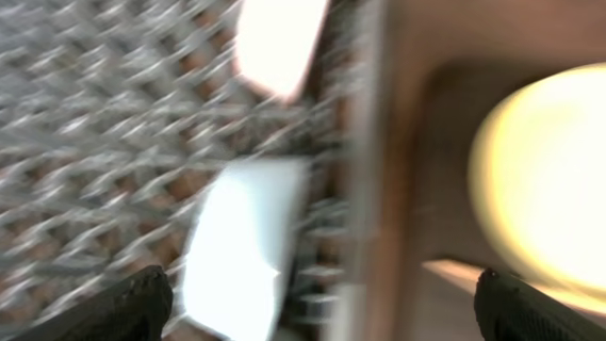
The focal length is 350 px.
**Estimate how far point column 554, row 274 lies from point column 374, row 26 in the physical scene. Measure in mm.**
249

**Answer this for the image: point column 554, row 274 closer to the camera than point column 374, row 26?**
Yes

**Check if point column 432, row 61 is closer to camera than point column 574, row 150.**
No

